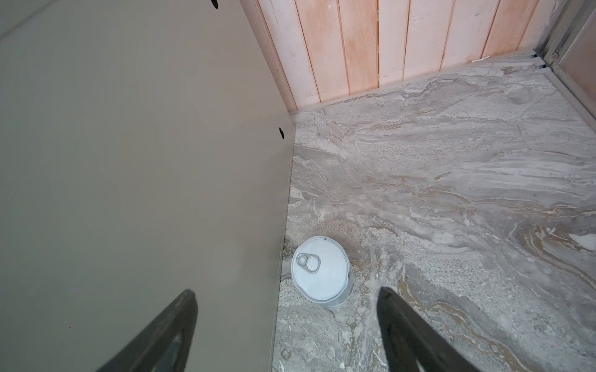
Out of pixel (134, 59) and pixel (243, 325), which one is the farther away?
A. pixel (134, 59)
B. pixel (243, 325)
Answer: B
Estimate the distance from the camera to pixel (318, 322).
A. 287 mm
B. 178 mm
Answer: A
From where the camera stands, is pixel (511, 326) or pixel (392, 321) closer?
A. pixel (392, 321)
B. pixel (511, 326)
Answer: A
How far into the scene is pixel (474, 250), counting from the camera?
A. 263 mm
B. 65 mm
C. 131 mm
Answer: A
From this vantage point, how far off is pixel (526, 323)?
A. 127 mm
B. 219 mm
Answer: B
